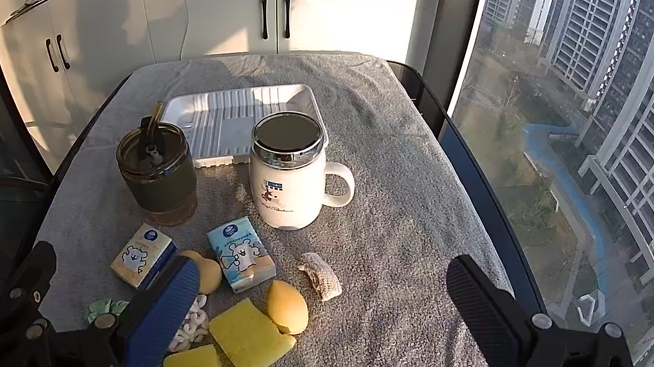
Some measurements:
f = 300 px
the white mug breadth: 91 millimeters.
nearer of the yellow sponge near (x=251, y=341) and the white mug: The yellow sponge.
